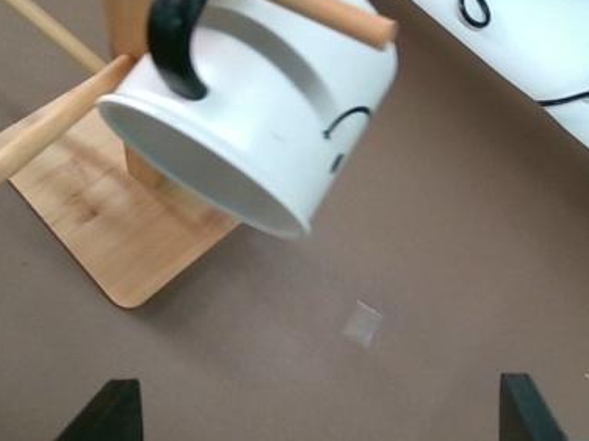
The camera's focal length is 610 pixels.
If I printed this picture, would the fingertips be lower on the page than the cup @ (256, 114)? yes
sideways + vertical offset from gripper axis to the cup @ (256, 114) left by 2.6 cm, up by 7.4 cm
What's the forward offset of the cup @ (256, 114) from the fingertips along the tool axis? approx. 4.9 cm
